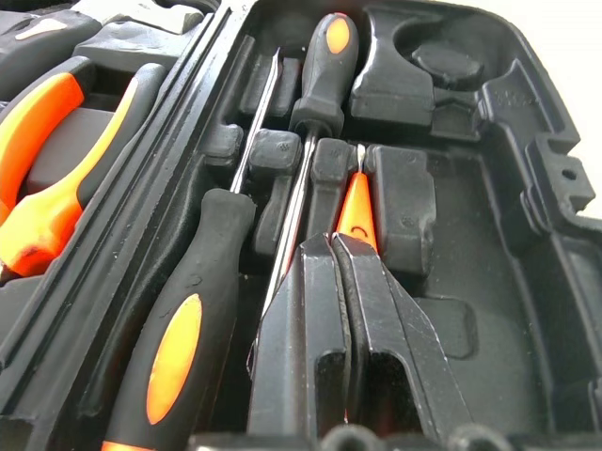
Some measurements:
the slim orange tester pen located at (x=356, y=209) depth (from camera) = 11.9 cm.
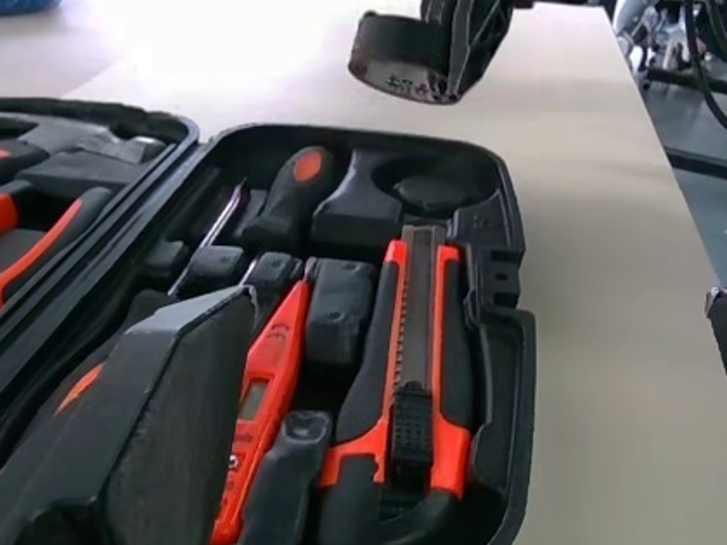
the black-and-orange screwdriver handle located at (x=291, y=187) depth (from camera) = 29.2 cm.
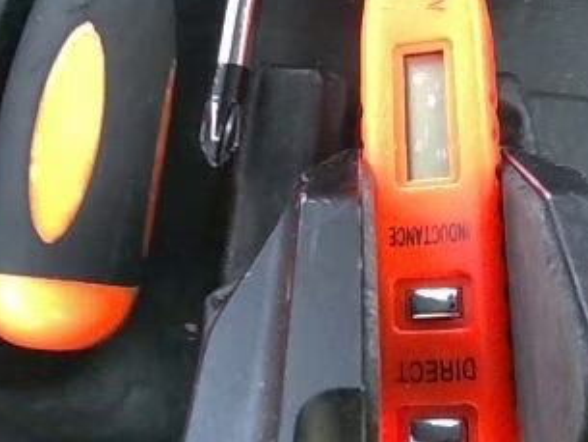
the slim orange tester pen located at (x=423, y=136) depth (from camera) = 9.3 cm.
